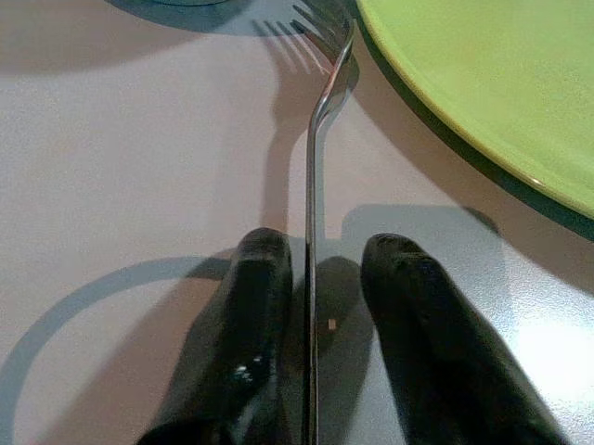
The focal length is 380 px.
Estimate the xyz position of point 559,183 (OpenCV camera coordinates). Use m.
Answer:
(0.076, -0.010, 0.109)

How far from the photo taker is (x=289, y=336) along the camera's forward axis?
104 mm

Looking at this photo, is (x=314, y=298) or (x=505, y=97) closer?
(x=314, y=298)

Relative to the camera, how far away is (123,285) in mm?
103

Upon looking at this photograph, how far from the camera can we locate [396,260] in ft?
0.281

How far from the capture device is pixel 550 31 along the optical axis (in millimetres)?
162

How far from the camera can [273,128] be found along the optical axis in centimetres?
13.1

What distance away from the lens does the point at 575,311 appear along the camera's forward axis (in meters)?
0.109

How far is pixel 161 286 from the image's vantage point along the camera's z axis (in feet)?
0.339

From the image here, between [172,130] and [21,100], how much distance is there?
0.174 ft

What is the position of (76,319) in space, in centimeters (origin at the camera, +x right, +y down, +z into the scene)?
(-5.8, 2.6, 9.7)

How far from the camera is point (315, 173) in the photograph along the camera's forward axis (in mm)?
123

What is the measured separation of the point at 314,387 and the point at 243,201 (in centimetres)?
5.7

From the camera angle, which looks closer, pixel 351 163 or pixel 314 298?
pixel 314 298

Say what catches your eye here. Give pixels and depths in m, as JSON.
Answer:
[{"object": "round green plate", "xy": [483, 83], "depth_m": 0.141}, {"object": "thin silver metal fork", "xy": [311, 185], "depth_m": 0.121}]

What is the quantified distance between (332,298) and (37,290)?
0.259 feet

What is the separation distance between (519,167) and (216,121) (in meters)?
0.097
